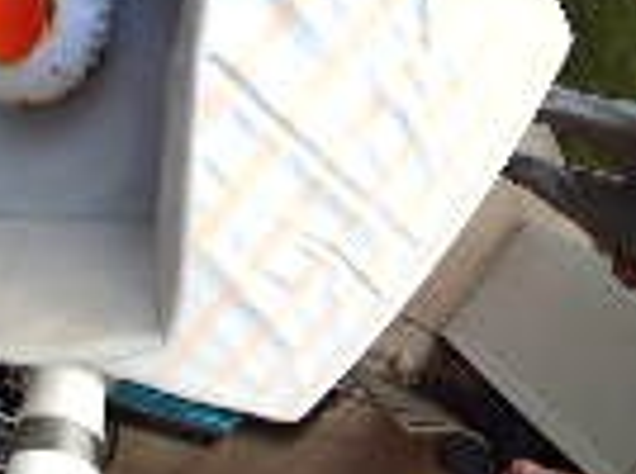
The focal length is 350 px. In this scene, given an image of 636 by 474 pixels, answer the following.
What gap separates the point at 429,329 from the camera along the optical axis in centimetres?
185.5

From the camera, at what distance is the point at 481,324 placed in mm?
1765

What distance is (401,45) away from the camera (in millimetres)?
318

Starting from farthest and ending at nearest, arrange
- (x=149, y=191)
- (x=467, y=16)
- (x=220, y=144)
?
(x=467, y=16)
(x=220, y=144)
(x=149, y=191)

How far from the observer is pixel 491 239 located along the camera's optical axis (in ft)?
5.724

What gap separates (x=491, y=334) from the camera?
1.707 m

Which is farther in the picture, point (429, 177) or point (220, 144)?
point (429, 177)

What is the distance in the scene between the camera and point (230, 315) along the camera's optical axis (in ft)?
1.233

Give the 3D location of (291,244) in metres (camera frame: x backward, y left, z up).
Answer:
(-0.366, 0.026, -0.008)

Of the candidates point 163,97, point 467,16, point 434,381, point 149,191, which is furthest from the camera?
point 434,381

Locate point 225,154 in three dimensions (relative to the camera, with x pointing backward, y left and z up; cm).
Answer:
(-29.7, 8.0, 6.9)

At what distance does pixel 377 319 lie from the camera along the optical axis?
0.476 meters

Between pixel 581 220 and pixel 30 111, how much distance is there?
4.028 feet

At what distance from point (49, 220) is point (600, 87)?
2.526m

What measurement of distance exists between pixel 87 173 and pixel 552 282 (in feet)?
6.193

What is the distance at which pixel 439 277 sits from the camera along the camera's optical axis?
1.688m

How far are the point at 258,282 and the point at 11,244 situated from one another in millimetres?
230

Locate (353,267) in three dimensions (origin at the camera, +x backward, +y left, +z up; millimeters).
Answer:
(-415, -41, -36)

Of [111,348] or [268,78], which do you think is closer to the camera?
[111,348]

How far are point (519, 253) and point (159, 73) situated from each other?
1.947 meters

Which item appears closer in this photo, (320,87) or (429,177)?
(320,87)

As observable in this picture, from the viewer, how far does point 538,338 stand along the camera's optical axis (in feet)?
4.986

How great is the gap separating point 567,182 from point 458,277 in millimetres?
868
